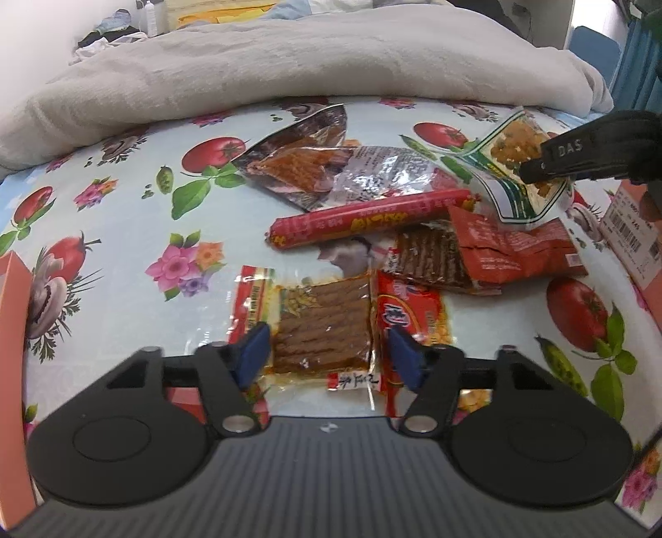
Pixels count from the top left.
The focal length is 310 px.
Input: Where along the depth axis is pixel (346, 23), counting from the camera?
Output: I'd estimate 456 mm.
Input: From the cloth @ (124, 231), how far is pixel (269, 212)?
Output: Roughly 123 mm in a straight line.
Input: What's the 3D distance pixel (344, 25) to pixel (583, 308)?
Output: approx 555 mm
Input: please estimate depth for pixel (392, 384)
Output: 138 mm from the camera.
